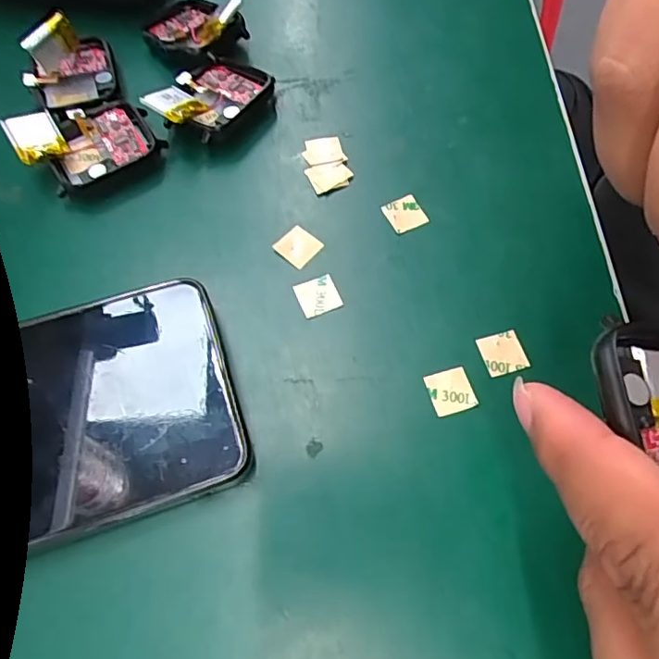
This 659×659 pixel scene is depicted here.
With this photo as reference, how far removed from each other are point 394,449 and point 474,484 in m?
0.029

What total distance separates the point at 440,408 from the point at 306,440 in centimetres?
4.8

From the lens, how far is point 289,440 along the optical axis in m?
0.196

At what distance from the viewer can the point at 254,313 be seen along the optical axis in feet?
0.705

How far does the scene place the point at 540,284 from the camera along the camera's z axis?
21.8 centimetres

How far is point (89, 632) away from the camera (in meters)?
0.172

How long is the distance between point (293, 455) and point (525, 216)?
136mm

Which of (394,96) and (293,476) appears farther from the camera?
(394,96)

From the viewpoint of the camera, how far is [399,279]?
0.220 meters

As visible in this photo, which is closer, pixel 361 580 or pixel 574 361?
pixel 361 580

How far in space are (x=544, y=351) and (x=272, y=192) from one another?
0.416 ft

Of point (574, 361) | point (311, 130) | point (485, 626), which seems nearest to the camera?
point (485, 626)

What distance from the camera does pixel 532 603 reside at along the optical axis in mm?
173

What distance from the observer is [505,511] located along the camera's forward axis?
0.184 m

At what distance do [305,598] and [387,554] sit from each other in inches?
1.14

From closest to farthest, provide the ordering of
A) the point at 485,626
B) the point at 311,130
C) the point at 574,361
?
the point at 485,626 → the point at 574,361 → the point at 311,130

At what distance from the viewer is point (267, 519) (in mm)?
185

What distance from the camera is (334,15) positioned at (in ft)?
0.931

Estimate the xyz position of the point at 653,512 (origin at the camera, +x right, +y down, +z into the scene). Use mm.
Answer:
(54, 31, 93)

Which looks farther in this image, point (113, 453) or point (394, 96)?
point (394, 96)

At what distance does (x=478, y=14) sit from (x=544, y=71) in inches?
1.98

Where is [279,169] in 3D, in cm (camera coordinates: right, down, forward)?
(-2.2, -6.9, 24.1)

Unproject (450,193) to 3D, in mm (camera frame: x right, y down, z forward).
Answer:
(52, -58, 238)
